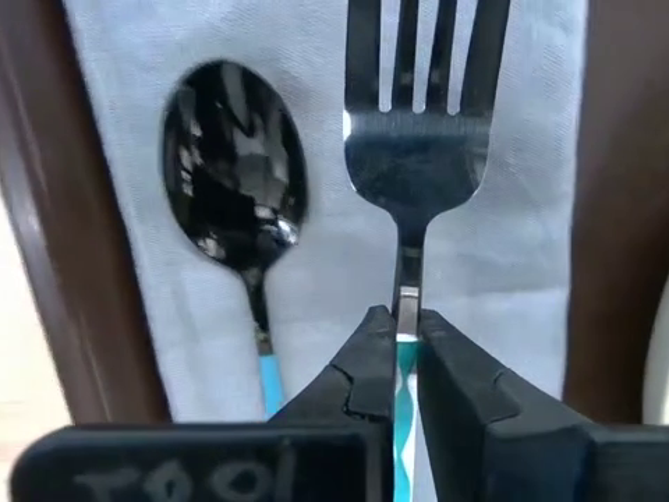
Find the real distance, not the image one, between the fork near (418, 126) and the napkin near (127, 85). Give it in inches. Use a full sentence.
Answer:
Going straight from the fork near (418, 126) to the napkin near (127, 85) covers 2.7 inches.
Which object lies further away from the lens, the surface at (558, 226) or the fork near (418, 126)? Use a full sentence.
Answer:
Comparing how far the surface at (558, 226) and the fork near (418, 126) are from the camera, the farther is the surface at (558, 226).
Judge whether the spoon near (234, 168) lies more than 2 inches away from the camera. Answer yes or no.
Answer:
yes
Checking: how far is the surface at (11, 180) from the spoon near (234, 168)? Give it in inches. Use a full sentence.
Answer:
Measured point to point, the surface at (11, 180) and the spoon near (234, 168) are 2.0 inches apart.
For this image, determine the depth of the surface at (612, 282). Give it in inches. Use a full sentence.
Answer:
The camera is separated from the surface at (612, 282) by 5.3 inches.
